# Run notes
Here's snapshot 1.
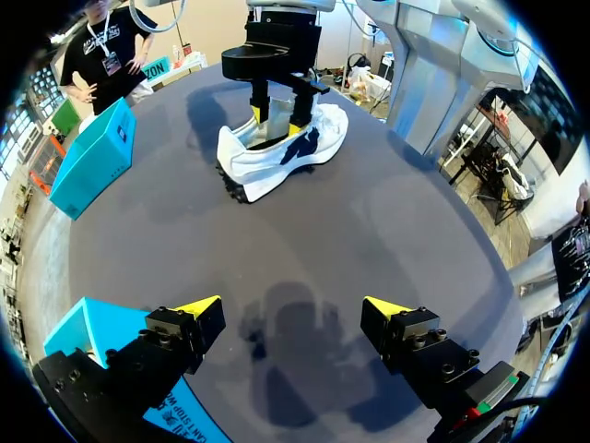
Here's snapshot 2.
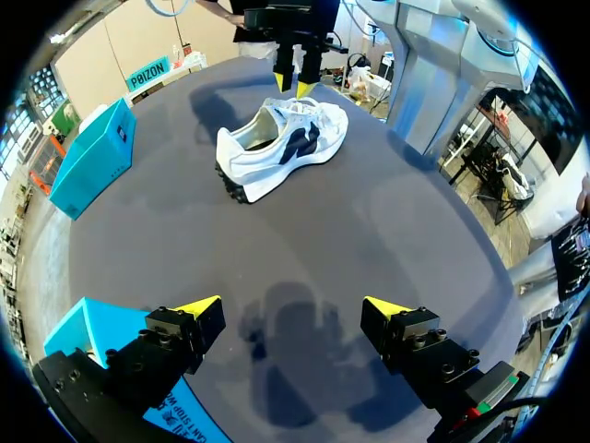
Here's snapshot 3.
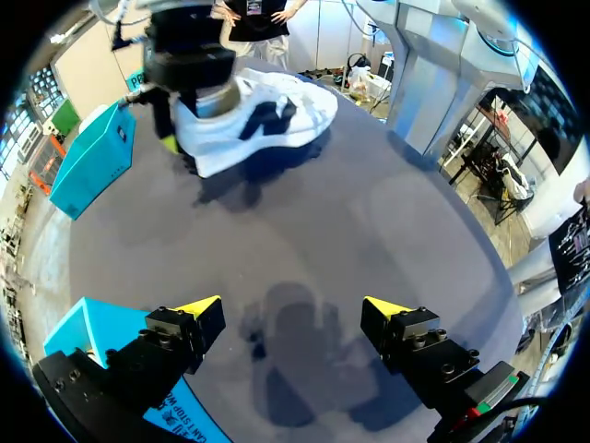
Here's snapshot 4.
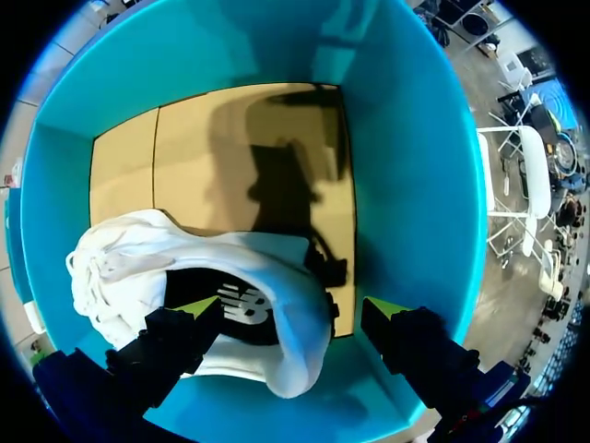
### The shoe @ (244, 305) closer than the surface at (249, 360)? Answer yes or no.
No.

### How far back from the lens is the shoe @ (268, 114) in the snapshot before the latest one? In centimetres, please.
About 23.9 cm from the camera.

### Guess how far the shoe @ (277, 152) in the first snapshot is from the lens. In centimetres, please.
Approximately 27.2 cm.

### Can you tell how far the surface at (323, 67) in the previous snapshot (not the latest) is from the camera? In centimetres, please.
It's roughly 205.2 cm from the lens.

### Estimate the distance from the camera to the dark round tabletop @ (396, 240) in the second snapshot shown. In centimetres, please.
It's roughly 28.7 cm from the lens.

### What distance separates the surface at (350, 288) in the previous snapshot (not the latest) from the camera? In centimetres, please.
25.7 cm, roughly.

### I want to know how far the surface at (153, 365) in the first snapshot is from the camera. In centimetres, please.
It's roughly 3.8 cm from the lens.

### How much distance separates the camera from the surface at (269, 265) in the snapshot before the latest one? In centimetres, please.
Its depth is about 27.3 cm.

